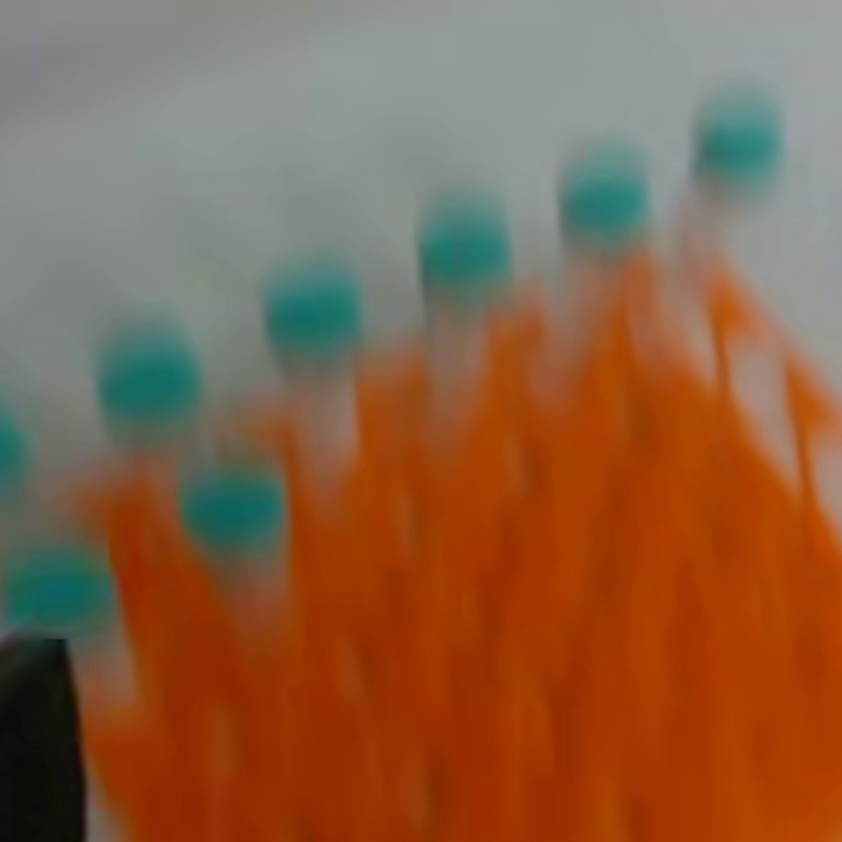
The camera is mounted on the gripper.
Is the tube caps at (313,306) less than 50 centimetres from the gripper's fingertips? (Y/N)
Y

